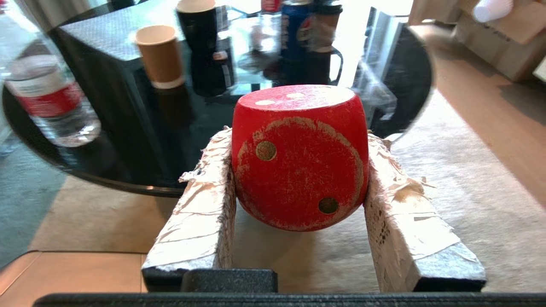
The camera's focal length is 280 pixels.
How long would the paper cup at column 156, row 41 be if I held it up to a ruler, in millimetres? Approximately 110 mm.
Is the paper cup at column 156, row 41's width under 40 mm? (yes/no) no
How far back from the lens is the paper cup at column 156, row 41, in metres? Roughly 0.449 m from the viewpoint.
